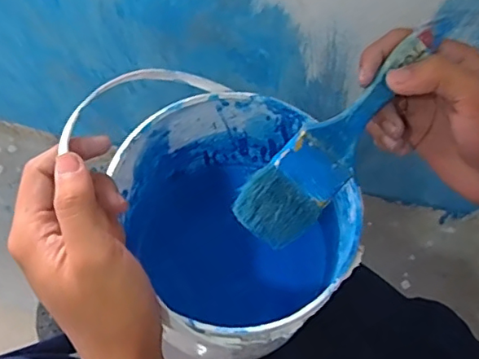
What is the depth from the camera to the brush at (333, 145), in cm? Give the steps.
Edge pixels: (439, 31), (244, 226)
True size parallel to the image plane ~ 17.8 cm
Size in the image = sqrt((439 - 244)**2 + (226 - 31)**2) = 276 px
Focal length ~ 550 px
Depth = focal length * true size / size in the image = 550 * 17.8 / 276 = 35.5 cm
